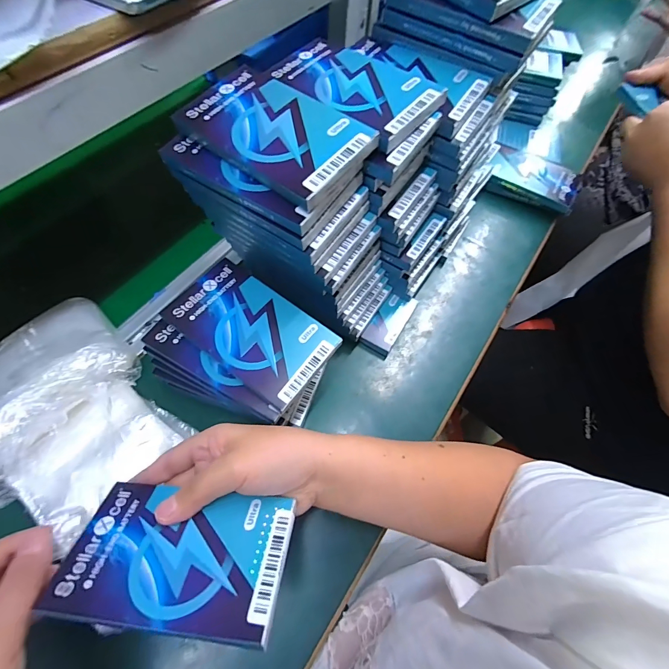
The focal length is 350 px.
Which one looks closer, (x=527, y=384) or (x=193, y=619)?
(x=193, y=619)

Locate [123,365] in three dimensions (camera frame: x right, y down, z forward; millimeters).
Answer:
(-202, 30, 333)

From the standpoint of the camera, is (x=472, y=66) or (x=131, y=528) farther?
(x=472, y=66)

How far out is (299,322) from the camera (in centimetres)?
29.6

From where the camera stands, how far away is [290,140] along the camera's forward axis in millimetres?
238

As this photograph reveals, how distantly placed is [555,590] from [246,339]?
0.240m

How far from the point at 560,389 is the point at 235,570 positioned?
1.720 ft

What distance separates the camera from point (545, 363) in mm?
561

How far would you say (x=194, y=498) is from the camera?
223mm

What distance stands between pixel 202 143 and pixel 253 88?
0.058 m

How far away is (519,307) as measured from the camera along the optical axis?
2.451 ft

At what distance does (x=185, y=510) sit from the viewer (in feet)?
0.730

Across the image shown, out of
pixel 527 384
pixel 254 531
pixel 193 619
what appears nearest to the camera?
pixel 193 619

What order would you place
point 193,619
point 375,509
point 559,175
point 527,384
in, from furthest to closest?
point 527,384
point 559,175
point 375,509
point 193,619

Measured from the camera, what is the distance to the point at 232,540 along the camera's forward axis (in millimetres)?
217

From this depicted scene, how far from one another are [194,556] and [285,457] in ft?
0.255

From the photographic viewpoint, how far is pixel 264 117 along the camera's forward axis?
248 mm

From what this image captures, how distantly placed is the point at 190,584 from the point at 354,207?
0.273m

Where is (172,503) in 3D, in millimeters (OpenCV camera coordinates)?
(-106, 110, 227)

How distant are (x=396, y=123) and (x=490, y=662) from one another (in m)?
0.319

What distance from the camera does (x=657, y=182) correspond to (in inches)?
14.01

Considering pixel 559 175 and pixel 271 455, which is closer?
pixel 271 455

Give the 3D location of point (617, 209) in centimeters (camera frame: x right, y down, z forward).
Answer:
(67.3, -29.7, 82.6)
